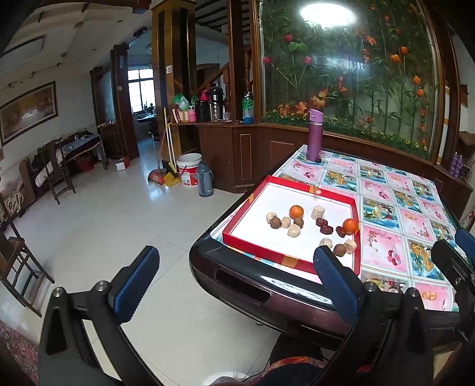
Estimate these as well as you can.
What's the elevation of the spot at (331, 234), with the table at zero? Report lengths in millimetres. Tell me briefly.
It's 0 millimeters up.
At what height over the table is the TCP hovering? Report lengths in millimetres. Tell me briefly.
The tips are 162 millimeters up.
